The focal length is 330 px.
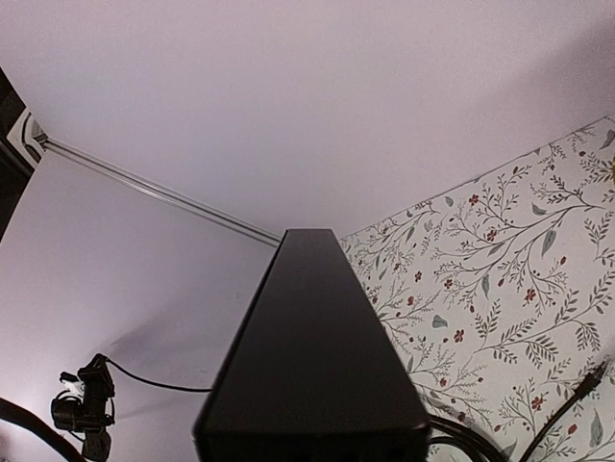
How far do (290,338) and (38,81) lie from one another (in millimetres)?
803

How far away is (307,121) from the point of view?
0.456 metres

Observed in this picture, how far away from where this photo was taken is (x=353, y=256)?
745 millimetres

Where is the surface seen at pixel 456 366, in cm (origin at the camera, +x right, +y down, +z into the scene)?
(17.7, 16.3, 34.2)

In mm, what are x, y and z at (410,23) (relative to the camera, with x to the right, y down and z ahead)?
(97, -195, 260)

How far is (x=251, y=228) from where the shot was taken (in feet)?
3.175

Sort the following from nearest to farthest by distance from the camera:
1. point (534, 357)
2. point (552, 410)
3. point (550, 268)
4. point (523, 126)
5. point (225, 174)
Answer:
1. point (552, 410)
2. point (534, 357)
3. point (550, 268)
4. point (523, 126)
5. point (225, 174)

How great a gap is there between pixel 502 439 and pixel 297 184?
0.545 meters

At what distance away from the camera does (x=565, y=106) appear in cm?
26.6

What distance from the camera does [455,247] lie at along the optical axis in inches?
17.07

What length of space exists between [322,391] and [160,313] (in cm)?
91.4

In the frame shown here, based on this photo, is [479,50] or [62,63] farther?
[62,63]

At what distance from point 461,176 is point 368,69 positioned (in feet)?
0.741

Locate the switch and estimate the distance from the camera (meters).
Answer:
[312, 357], 0.056 meters

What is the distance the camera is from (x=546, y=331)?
0.824 ft

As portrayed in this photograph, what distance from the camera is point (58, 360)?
682mm

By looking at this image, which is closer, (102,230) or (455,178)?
(455,178)

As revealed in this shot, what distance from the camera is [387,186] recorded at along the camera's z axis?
21.66 inches
